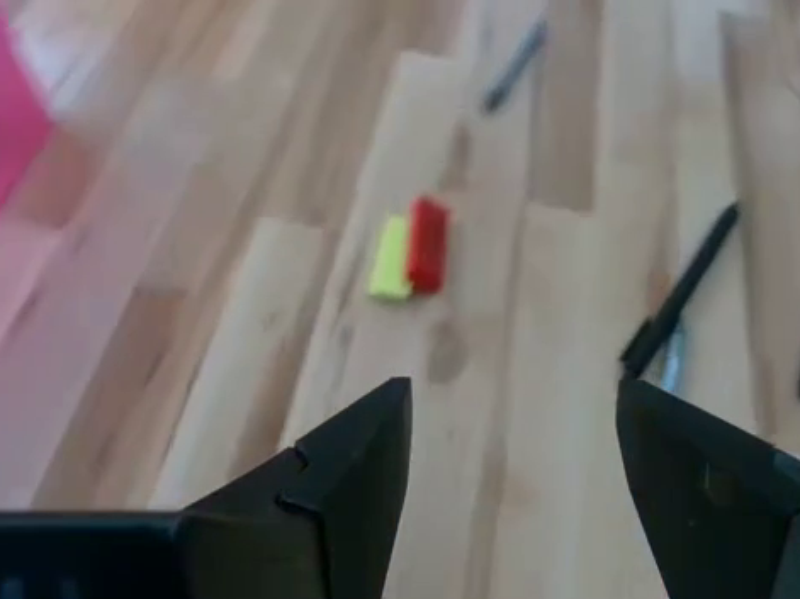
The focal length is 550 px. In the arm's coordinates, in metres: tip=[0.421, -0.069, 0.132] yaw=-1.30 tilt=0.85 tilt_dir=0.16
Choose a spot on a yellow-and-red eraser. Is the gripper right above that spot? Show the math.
Yellow-and-red eraser: at (398, 248)
Where the gripper would land: (459, 513)
Gap right in the picture ≈ -0.034 m
Gap up in the picture ≈ 0.129 m
Picture right, in the arm's axes = (cos(yaw), sin(yaw)) = (cos(-1.30), sin(-1.30)) = (0.267, -0.964)
Picture up, in the arm's axes = (-sin(yaw), cos(yaw)) = (0.964, 0.267)
Move = gap right × picture right + gap up × picture up = -0.034 × (0.267, -0.964) + 0.129 × (0.964, 0.267) = (0.115, 0.067) m
Target = tip + move = (0.421, -0.069) + (0.115, 0.067) = (0.536, -0.002) m
Distance to move = √(0.115² + 0.067²) = 0.133 m
Lined up (within 0.02 m)? 0.133 ≥ 0.02, so no
